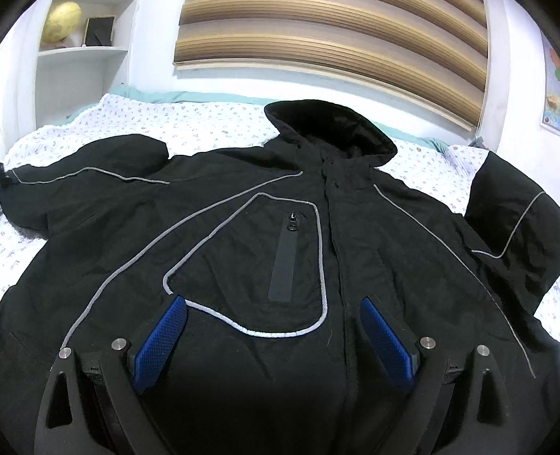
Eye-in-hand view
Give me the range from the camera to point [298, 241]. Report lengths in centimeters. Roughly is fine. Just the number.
20

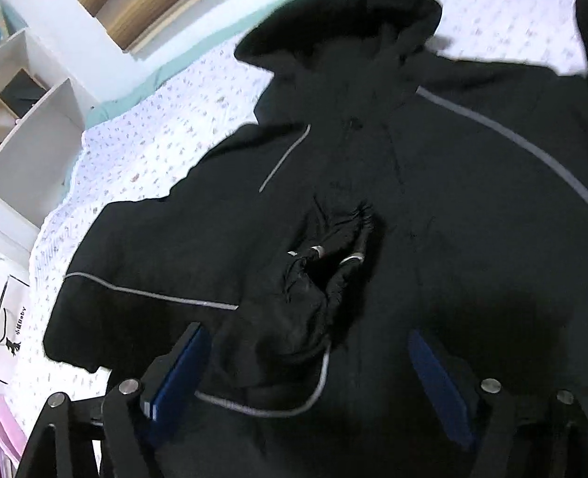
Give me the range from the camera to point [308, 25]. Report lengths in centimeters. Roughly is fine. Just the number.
34

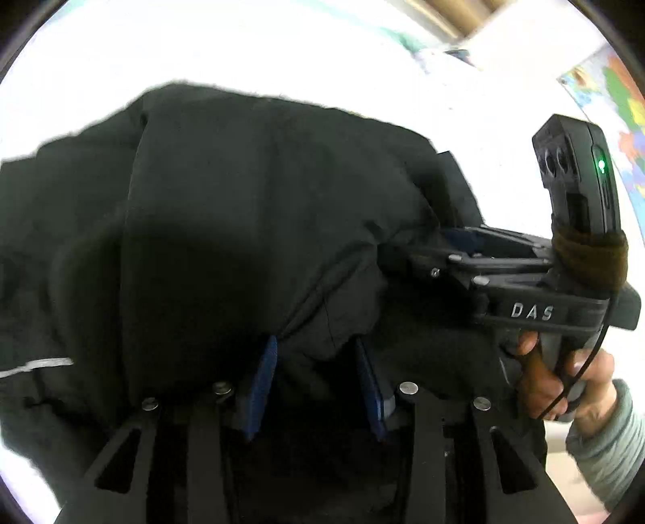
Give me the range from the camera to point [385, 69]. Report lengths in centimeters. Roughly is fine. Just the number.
40

